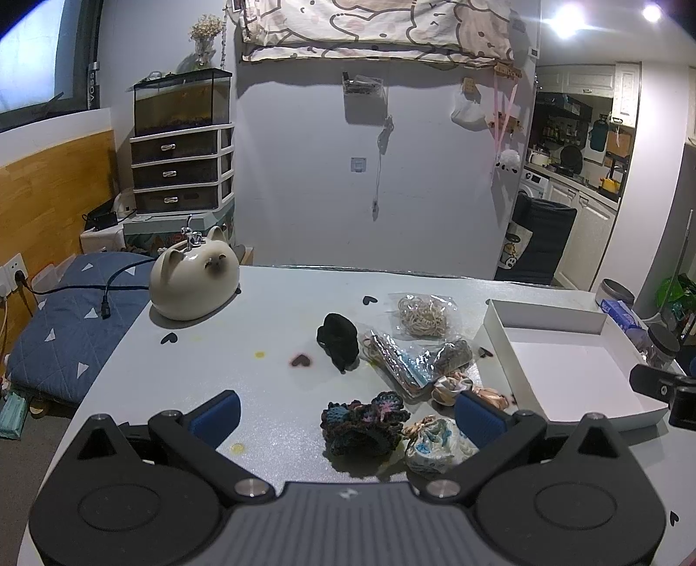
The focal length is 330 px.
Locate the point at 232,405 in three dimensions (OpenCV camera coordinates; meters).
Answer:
(-0.047, 0.036, 0.124)

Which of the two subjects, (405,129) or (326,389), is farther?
(405,129)

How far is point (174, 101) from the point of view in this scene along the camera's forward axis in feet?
2.465

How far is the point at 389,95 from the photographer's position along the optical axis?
3.079ft

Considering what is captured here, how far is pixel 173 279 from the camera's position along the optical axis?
45.3 centimetres

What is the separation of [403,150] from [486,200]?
39.7cm

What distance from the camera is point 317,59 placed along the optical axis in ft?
2.779

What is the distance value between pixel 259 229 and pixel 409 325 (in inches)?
36.60

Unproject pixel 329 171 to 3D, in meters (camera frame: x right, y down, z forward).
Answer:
(-0.068, -0.543, 1.115)

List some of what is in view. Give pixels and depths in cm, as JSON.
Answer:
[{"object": "cat-shaped jar", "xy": [194, 281], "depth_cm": 46.9}]

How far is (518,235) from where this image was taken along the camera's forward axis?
1.303 metres

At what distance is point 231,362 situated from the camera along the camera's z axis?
1.426 ft

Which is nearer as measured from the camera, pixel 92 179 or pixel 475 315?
pixel 475 315

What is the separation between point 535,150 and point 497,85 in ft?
7.011

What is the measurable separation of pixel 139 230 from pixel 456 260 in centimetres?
123.9

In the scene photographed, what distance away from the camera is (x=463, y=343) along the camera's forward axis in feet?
1.559

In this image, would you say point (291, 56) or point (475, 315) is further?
point (291, 56)

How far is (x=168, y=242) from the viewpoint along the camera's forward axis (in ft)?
3.000
